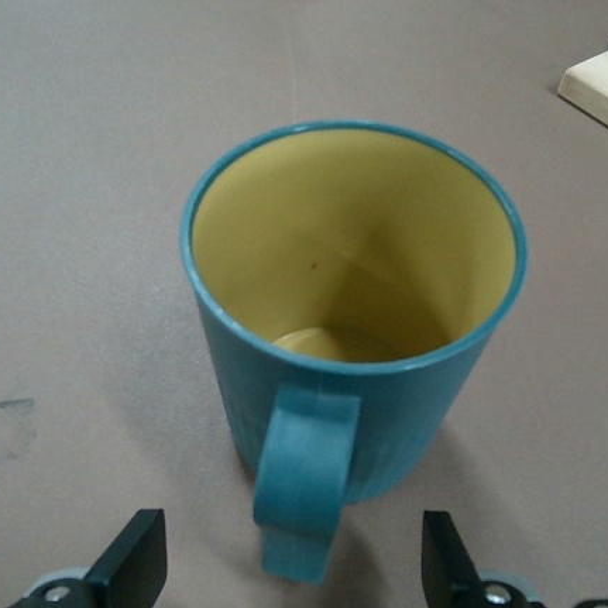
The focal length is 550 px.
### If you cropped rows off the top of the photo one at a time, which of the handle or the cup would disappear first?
The cup

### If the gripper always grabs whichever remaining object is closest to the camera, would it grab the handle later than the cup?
No

